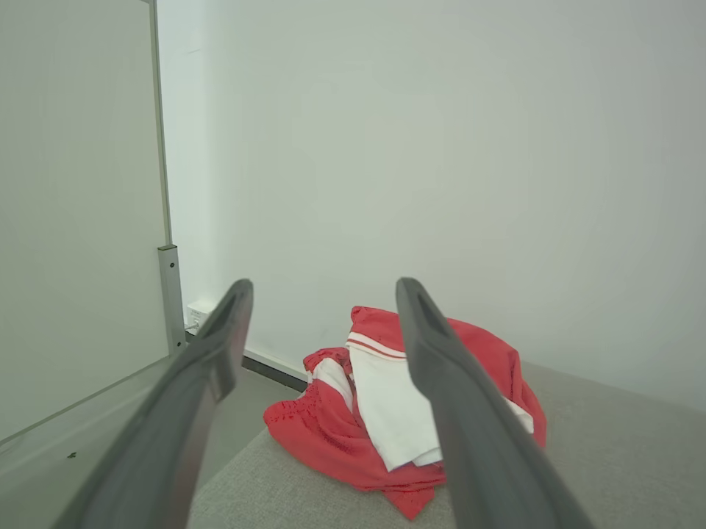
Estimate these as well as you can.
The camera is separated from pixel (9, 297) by 53.0 cm.
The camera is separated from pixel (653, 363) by 56.6 cm.
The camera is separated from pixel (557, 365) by 62.2 cm.
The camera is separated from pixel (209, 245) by 91.9 cm.
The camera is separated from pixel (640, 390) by 57.7 cm.
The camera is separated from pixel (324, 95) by 71.7 cm.
